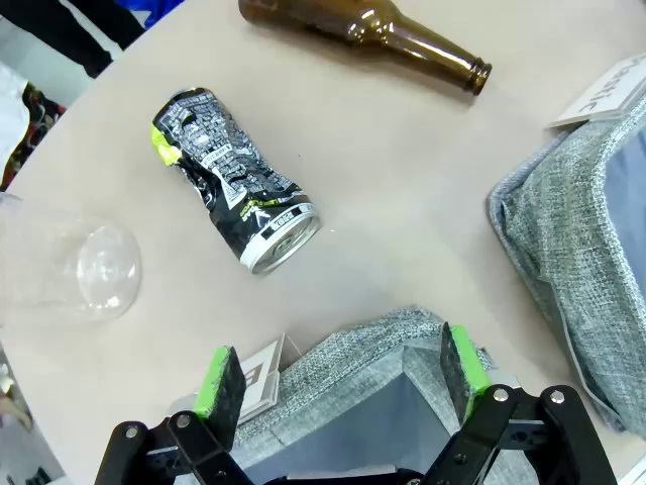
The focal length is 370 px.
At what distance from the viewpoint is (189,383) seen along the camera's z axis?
255mm

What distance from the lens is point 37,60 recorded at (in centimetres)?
124.1

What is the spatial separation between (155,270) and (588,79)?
1.278ft

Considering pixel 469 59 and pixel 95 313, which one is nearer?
pixel 469 59

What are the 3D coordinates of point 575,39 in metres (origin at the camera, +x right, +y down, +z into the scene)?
(0.221, -0.182, 0.229)

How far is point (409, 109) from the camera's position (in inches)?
9.72

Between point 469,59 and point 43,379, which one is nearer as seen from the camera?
point 469,59

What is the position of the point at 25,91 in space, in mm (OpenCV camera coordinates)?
(-527, -276, 446)

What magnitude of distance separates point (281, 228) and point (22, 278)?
1.051ft

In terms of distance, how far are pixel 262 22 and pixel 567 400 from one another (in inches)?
11.71

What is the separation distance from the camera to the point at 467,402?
0.10 meters

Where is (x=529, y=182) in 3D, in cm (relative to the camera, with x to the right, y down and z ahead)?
(12.1, -3.9, 19.1)

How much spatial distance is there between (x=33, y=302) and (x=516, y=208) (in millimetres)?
438

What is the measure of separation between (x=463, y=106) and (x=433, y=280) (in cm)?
12.8

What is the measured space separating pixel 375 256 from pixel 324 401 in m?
0.10

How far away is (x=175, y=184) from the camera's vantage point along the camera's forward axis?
27.2 cm

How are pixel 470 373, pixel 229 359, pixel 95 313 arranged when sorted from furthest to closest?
pixel 95 313
pixel 229 359
pixel 470 373

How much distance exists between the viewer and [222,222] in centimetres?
21.2

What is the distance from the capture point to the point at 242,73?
272 millimetres

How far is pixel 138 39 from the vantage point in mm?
300

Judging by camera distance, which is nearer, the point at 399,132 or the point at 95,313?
the point at 399,132

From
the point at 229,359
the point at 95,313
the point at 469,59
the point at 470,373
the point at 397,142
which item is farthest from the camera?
the point at 95,313

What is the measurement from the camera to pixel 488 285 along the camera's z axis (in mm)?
227
